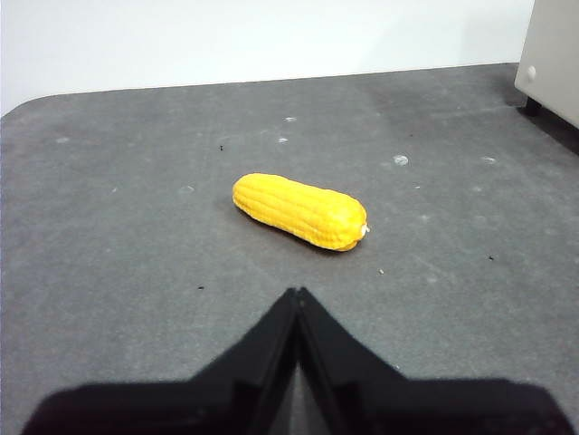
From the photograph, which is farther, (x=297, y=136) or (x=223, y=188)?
(x=297, y=136)

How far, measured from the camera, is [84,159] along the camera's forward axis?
1.599ft

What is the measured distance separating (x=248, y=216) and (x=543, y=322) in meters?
0.238

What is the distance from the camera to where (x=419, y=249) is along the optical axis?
32.5cm

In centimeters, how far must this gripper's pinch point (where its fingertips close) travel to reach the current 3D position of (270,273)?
18.6

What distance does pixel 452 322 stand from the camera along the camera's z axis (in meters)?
0.264

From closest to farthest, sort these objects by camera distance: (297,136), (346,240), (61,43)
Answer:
(346,240) < (297,136) < (61,43)

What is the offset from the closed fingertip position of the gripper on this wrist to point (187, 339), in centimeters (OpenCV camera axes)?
(-7.0, 4.7, 13.7)

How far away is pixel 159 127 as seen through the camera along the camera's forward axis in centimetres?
56.4

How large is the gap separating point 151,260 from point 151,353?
9.3 centimetres

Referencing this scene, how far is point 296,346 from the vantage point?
0.369ft

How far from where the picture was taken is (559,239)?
0.327 metres

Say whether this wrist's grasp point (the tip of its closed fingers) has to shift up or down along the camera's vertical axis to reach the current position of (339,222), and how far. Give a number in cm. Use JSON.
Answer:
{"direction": "up", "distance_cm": 2.7}

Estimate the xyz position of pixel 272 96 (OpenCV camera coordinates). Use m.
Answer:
(-0.037, -0.193, 0.652)

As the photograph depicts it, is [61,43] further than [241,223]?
Yes

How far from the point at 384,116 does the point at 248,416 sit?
540mm

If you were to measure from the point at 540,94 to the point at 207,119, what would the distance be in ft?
1.403

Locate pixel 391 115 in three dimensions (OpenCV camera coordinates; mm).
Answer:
(130, -140, 563)

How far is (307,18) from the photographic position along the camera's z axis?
26.62 inches

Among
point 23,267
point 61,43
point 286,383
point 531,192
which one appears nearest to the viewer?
point 286,383

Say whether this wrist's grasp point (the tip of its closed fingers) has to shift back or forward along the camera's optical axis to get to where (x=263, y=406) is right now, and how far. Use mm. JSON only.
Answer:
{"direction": "back", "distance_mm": 47}

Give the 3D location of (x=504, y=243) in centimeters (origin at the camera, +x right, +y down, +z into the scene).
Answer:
(16.5, 2.0, 32.7)

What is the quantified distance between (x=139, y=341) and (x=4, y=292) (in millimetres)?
125

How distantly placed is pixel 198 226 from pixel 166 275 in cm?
6.4

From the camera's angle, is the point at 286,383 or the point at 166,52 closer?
the point at 286,383

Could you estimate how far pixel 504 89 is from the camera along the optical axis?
62.5 centimetres

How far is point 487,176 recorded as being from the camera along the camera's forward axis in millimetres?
414
